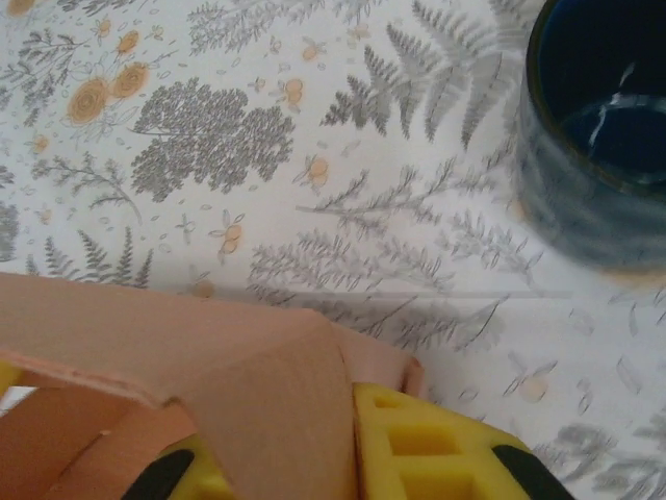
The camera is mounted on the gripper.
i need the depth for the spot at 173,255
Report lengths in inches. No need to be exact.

Close to 10 inches.

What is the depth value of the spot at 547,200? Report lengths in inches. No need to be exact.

Looks like 5 inches.

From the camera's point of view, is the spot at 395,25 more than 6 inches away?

yes

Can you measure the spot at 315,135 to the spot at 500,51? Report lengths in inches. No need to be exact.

Looks like 4 inches.

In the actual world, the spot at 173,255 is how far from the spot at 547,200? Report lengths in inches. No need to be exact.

8 inches

